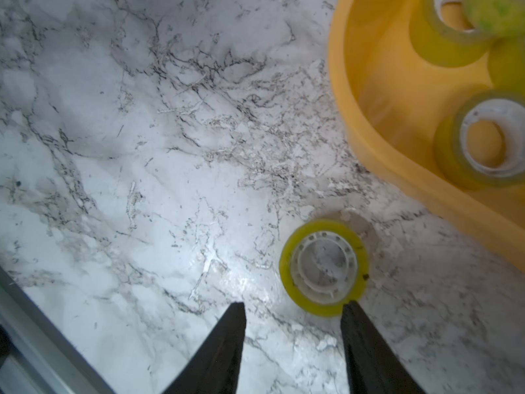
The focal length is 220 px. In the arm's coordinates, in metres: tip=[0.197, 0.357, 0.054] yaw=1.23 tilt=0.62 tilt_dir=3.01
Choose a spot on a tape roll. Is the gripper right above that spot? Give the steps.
Tape roll: pixel (324, 264)
Where the gripper would land: (303, 298)
Gap right in the picture ≈ 0.011 m
Gap up in the picture ≈ 0.016 m
Picture right, in the arm's axes = (cos(yaw), sin(yaw)) = (cos(1.23), sin(1.23)) = (0.334, 0.942)
Picture up, in the arm's axes = (-sin(yaw), cos(yaw)) = (-0.942, 0.334)
Move = gap right * picture right + gap up * picture up = 0.011 * (0.334, 0.942) + 0.016 * (-0.942, 0.334) = (-0.011, 0.016) m
Goal = tip + move = (0.197, 0.357) + (-0.011, 0.016) = (0.186, 0.373) m
Distance to move = sqrt((-0.011)^2 + 0.016^2) = 0.019 m
Lined up (within 0.02 m)? 0.019 < 0.02, so yes
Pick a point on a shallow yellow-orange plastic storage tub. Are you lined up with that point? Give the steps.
Shallow yellow-orange plastic storage tub: pixel (396, 95)
Where the gripper would land: (303, 298)
Gap right in the picture ≈ 0.057 m
Gap up in the picture ≈ 0.114 m
Picture right, in the arm's axes = (cos(yaw), sin(yaw)) = (cos(1.23), sin(1.23)) = (0.334, 0.942)
Picture up, in the arm's axes = (-sin(yaw), cos(yaw)) = (-0.942, 0.334)
Move = gap right * picture right + gap up * picture up = 0.057 * (0.334, 0.942) + 0.114 * (-0.942, 0.334) = (-0.088, 0.092) m
Goal = tip + move = (0.197, 0.357) + (-0.088, 0.092) = (0.109, 0.449) m
Distance to move = sqrt((-0.088)^2 + 0.092^2) = 0.127 m
Lined up (within 0.02 m)? 0.127 >= 0.02, so no
